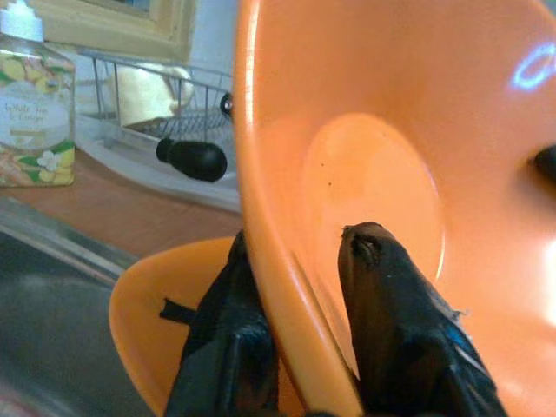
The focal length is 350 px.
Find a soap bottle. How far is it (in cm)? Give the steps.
Location: (37, 77)
Edge pixels: (37, 17), (37, 185)
Span in the image = 185 - 17 = 168 px
Real span ≈ 14.4 cm
Distance = focal length * real span / span in the image = 350 * 14.4 / 168 = 30.0 cm
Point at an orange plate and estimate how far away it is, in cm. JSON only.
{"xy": [400, 115], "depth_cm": 14.9}
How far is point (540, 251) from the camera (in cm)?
15.4
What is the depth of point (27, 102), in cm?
29.7
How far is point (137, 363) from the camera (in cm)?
15.1
